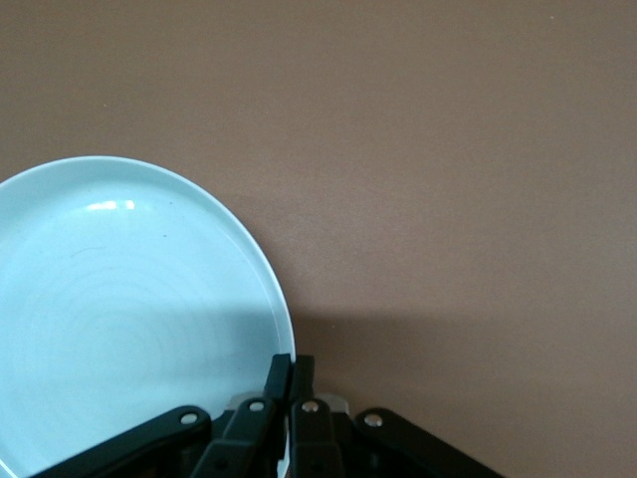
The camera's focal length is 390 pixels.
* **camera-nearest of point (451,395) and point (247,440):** Point (247,440).
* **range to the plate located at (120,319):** 18.0 cm.
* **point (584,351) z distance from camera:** 20.4 cm.
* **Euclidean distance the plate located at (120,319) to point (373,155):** 15.3 cm.
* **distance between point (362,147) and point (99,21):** 16.7 cm.
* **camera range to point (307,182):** 21.0 cm.
